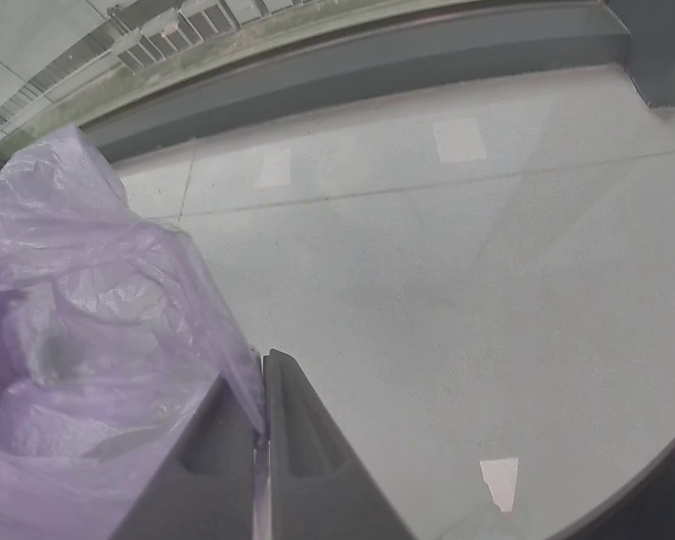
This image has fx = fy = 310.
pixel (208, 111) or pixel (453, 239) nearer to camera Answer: pixel (453, 239)
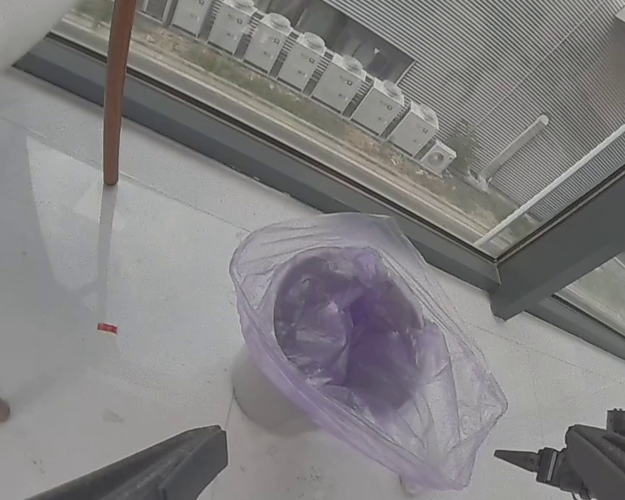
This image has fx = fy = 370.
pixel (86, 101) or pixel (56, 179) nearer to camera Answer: pixel (56, 179)
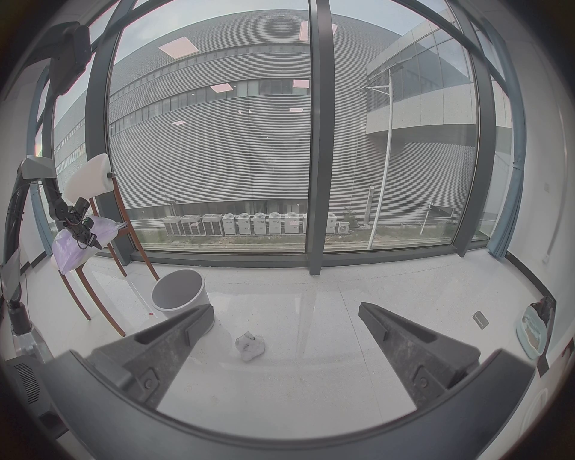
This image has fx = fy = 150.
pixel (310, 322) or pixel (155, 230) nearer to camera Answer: pixel (310, 322)
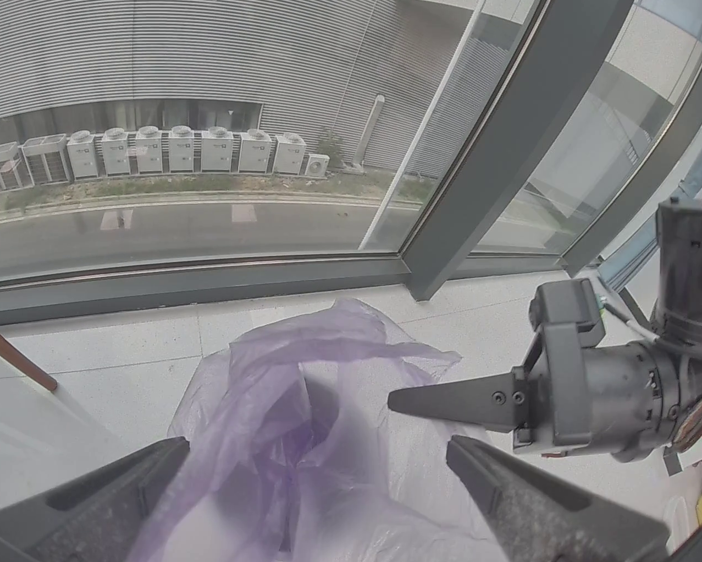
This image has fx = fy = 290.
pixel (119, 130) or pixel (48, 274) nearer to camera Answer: pixel (119, 130)
